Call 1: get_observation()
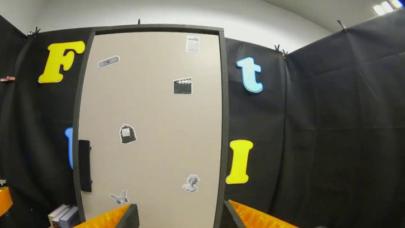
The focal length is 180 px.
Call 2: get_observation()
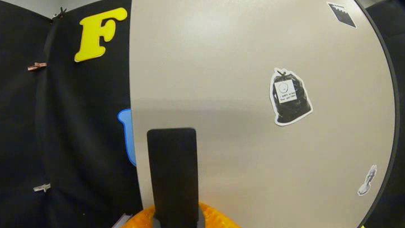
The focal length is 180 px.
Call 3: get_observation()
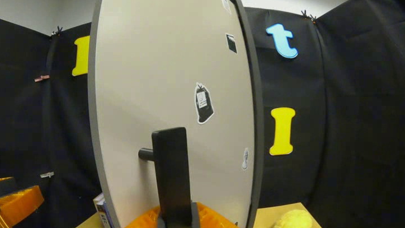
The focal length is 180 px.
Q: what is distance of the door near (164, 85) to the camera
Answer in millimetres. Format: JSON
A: {"estimate_mm": 150}
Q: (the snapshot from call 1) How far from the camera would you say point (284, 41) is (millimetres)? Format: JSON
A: {"estimate_mm": 1341}
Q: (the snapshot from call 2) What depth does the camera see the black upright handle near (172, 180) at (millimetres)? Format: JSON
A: {"estimate_mm": 106}
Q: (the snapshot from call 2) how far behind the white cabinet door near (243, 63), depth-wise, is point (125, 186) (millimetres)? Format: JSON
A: {"estimate_mm": 373}
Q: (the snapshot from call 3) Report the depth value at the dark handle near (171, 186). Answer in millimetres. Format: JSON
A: {"estimate_mm": 107}
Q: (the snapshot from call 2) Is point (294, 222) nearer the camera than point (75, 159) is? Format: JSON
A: {"estimate": true}
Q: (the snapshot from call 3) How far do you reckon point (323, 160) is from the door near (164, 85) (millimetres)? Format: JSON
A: {"estimate_mm": 1147}
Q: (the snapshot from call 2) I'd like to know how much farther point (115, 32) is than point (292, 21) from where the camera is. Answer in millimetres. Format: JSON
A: {"estimate_mm": 393}
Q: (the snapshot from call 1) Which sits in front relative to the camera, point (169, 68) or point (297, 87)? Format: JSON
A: {"estimate": "point (169, 68)"}
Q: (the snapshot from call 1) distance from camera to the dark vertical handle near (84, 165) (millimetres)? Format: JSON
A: {"estimate_mm": 317}
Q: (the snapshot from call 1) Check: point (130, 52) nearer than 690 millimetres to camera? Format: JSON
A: {"estimate": true}
